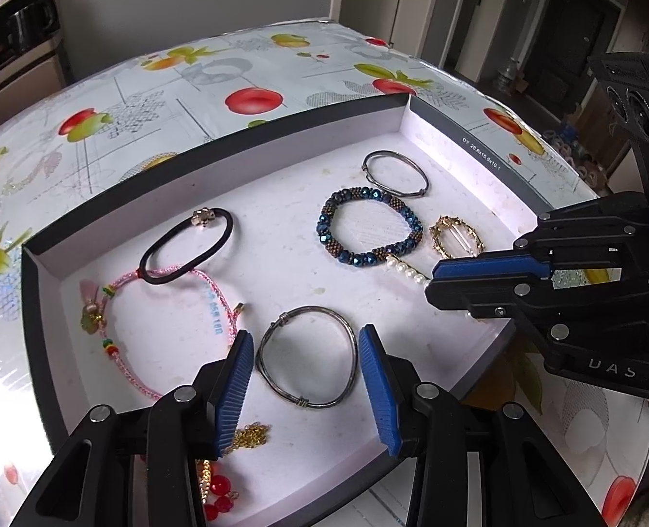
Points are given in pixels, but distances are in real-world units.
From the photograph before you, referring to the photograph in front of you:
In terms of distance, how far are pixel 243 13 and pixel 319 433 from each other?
58.66 inches

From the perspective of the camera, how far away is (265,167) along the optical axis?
182 millimetres

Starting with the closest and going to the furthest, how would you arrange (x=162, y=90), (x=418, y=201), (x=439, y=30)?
1. (x=418, y=201)
2. (x=162, y=90)
3. (x=439, y=30)

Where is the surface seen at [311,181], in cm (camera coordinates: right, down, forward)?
(-0.8, -5.3, 18.9)

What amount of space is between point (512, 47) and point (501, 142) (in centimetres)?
370.8

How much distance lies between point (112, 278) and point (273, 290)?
93 mm

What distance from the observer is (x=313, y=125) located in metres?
0.182

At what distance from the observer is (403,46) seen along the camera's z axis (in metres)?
1.795

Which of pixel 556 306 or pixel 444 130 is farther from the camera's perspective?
pixel 444 130

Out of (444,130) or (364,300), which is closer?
(364,300)

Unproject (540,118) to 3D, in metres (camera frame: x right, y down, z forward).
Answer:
(2.378, -1.556, 2.318)

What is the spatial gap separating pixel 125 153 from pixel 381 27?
2.333 metres

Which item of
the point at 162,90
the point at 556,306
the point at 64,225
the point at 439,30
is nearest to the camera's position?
the point at 556,306

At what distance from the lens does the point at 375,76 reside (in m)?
0.314

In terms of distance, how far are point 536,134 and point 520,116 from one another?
274.5 cm

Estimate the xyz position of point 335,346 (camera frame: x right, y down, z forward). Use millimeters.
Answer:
(5, 38, 134)

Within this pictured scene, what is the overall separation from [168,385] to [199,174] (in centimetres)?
11.3

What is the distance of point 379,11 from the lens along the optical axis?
1.556 meters

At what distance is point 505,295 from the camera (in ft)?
0.351

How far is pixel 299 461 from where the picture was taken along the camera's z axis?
105 mm

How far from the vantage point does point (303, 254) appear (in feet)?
0.521

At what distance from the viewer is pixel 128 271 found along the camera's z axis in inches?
5.46

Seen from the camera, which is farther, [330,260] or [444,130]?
[444,130]
